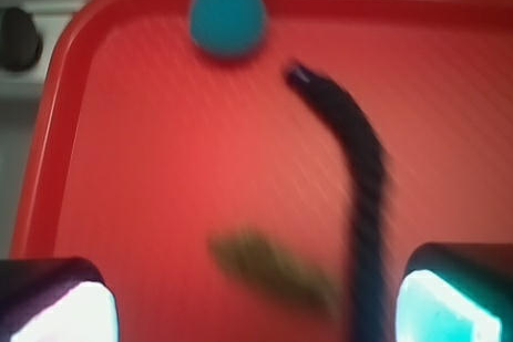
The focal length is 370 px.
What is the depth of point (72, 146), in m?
0.232
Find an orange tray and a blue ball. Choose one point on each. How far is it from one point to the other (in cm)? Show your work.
Orange tray: at (164, 147), depth ≈ 22.4 cm
Blue ball: at (228, 14), depth ≈ 22.4 cm
Gap in the image plane ≈ 9.1 cm
Depth gap = 22.4 - 22.4 = 0.0 cm
Total distance = √(gap in the image plane² + depth gap²) = √(9.1² + 0.0²) = 9.1 cm
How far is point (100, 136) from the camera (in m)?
0.231
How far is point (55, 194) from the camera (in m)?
0.222
